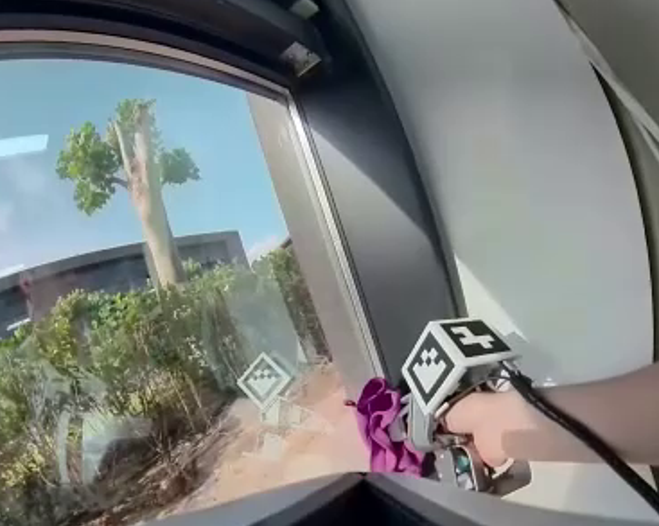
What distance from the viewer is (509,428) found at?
0.525ft

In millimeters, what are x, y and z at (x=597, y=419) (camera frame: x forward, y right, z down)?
(115, 189, 98)

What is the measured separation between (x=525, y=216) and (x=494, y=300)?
0.107 m

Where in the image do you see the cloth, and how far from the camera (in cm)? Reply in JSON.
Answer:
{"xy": [377, 420], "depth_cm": 30.5}

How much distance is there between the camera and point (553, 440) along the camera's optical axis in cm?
13.0

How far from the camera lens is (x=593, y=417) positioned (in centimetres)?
11.7

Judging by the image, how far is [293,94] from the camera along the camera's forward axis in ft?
1.266

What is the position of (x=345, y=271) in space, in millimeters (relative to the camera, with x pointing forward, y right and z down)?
(372, 22, 12)

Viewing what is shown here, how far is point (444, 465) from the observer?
19.0 centimetres

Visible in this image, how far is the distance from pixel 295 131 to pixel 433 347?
34.2 centimetres

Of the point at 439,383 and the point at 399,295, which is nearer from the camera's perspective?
the point at 439,383

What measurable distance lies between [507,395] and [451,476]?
3.71 inches

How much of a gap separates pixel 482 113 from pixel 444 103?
48 mm

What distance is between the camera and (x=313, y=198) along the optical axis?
388 mm

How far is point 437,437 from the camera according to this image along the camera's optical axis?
0.205 m

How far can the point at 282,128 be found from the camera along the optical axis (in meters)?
0.406
